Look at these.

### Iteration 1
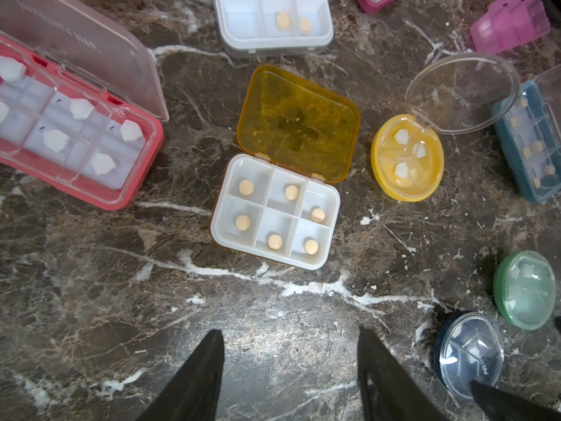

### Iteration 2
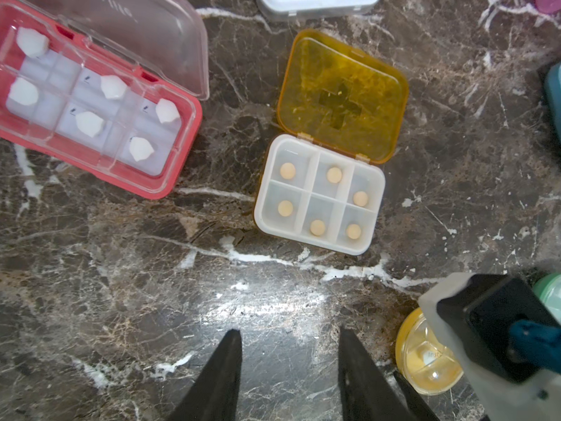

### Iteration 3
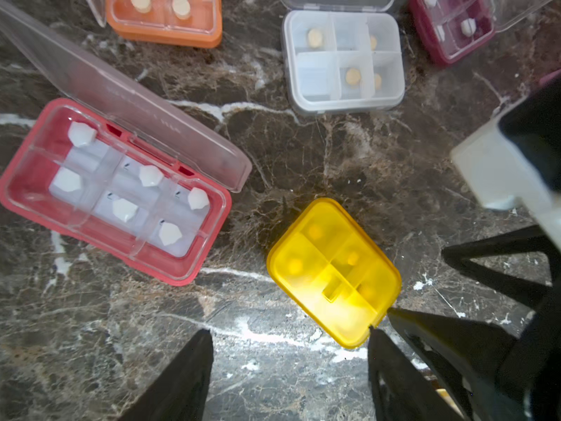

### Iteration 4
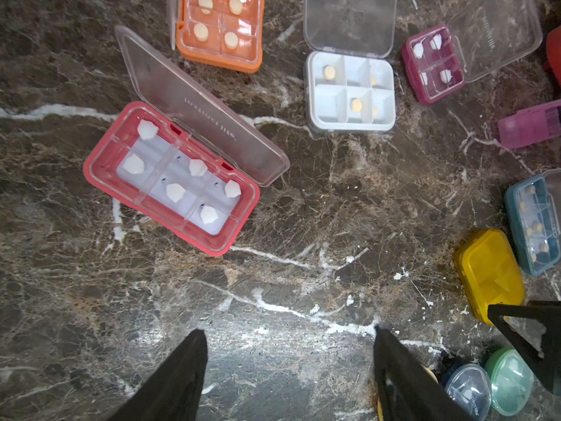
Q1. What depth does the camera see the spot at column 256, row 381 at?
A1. Around 8.5in.

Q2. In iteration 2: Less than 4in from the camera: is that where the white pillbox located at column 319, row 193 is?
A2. No.

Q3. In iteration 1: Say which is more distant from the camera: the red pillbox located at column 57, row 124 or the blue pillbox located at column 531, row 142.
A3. The blue pillbox.

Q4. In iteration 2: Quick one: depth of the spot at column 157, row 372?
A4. Around 6.7in.

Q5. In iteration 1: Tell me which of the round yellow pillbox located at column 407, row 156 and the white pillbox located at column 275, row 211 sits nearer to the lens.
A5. The white pillbox.

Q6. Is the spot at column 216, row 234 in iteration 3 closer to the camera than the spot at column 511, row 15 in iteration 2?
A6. Yes.

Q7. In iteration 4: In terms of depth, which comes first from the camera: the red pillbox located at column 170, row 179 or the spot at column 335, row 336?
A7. The red pillbox located at column 170, row 179.

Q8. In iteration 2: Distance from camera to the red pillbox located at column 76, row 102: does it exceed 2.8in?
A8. Yes.

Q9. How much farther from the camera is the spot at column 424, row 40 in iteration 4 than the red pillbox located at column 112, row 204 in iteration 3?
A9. 3.9in.

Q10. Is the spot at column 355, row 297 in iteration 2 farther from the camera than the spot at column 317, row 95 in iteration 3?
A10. Yes.

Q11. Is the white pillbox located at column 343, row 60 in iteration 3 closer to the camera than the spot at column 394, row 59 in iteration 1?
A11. Yes.

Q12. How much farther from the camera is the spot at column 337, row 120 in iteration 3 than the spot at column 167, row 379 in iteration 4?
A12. 4.7in.

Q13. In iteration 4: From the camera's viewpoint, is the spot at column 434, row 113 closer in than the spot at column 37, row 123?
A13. No.

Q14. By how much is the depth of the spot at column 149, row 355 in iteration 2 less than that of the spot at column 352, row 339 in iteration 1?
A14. 1.5in.

